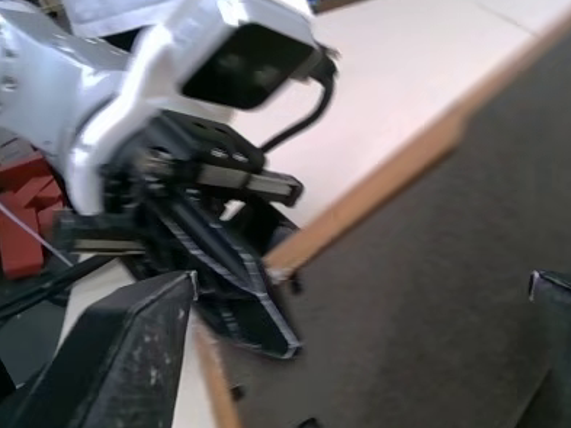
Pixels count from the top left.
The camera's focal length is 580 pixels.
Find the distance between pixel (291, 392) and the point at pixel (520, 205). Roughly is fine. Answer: ~7cm
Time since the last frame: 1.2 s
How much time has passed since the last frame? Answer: 1.2 seconds
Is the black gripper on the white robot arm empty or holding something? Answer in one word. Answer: Empty
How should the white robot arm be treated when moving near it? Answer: Keep clear of it and avoid bumping its gripper or snagging its black cable.
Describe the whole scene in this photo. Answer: A white and black robot arm with a black gripper reaches over the edge of a pale table with a wood-coloured rim. The floor beyond the table is dark grey, and some red block-like items are at the left. Dark fingers of the gripper carrying the camera show at the lower left and right edges.
